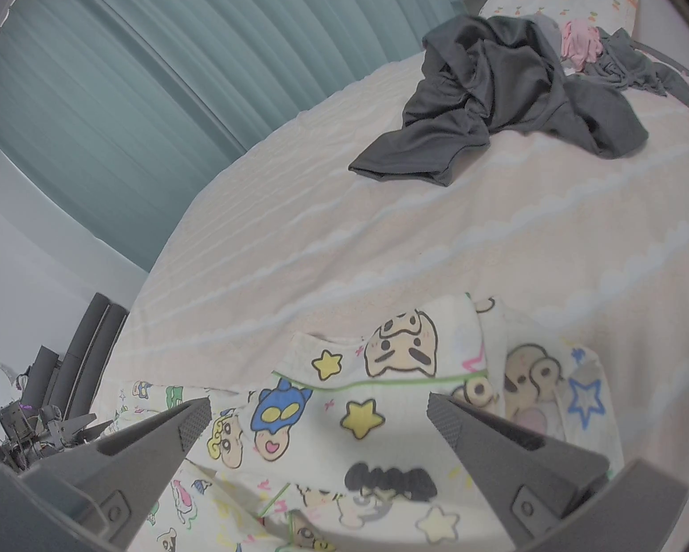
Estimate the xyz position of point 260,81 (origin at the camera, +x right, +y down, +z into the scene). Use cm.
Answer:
(-41.5, -105.6, 96.6)

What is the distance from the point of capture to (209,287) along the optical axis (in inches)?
13.56

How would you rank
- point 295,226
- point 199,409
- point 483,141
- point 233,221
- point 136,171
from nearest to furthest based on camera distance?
point 199,409 → point 483,141 → point 295,226 → point 233,221 → point 136,171

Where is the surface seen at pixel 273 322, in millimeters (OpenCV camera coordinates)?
(-71, 46, 221)

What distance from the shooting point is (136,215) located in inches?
54.59

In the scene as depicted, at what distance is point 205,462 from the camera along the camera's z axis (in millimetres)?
140

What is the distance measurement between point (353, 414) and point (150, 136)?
1.798 metres

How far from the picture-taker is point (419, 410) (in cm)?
10.2

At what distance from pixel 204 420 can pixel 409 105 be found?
1.281 ft

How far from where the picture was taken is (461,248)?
0.166 m

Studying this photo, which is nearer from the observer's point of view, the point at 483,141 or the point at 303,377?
the point at 303,377

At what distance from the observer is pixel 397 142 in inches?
10.37

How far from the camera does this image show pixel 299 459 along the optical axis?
0.111 metres

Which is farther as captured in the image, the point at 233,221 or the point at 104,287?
the point at 104,287

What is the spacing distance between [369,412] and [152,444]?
10.2 cm

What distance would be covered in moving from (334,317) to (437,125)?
24.1 centimetres

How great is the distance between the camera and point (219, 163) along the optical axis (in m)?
1.274

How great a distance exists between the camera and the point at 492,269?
0.146 meters

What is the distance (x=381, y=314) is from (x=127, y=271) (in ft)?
8.320

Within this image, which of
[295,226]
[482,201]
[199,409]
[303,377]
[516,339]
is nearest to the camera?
[199,409]

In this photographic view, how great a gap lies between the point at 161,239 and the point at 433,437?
2.271m

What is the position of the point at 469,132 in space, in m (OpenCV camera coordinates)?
(0.141, -0.157, 0.218)

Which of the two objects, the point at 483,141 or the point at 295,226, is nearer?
the point at 483,141
